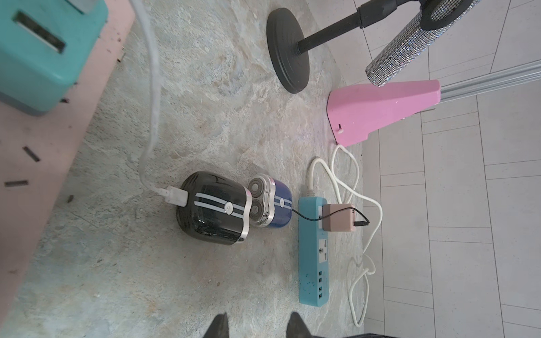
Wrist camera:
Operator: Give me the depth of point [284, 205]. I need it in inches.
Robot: 10.7 inches.
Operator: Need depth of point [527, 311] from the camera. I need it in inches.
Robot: 20.1 inches.
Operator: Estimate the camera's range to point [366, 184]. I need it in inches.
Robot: 31.1 inches.
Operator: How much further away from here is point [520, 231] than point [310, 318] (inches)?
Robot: 8.0 inches.
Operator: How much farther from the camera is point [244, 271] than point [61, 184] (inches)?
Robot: 4.6 inches.
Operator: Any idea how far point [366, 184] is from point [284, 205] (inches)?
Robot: 23.7 inches.
